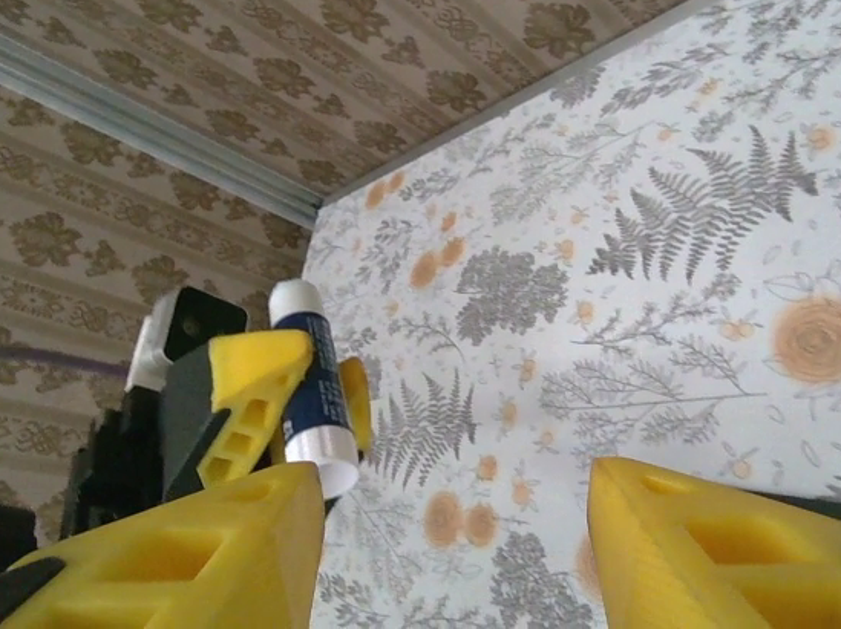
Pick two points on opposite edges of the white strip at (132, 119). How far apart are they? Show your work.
Physical span ~ 5.3 cm
Endpoints: (122, 141), (140, 104)
Span in the image = sqrt((140 - 122)**2 + (141 - 104)**2) = 41 px
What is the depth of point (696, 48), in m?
0.445
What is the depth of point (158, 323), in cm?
28.8
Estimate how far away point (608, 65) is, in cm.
51.2
